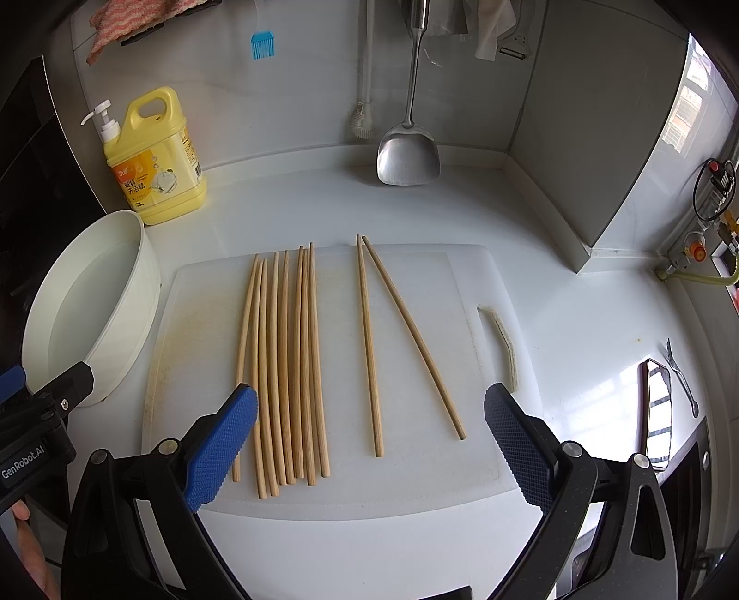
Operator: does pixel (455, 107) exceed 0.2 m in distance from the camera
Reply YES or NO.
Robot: YES
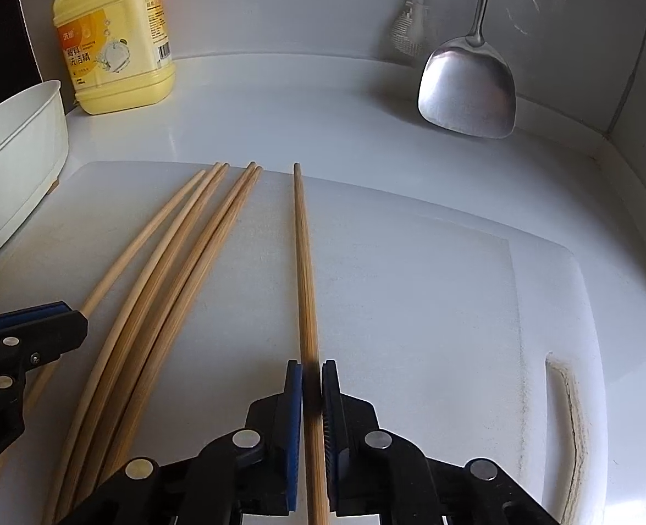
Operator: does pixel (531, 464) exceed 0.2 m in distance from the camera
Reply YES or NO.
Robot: NO
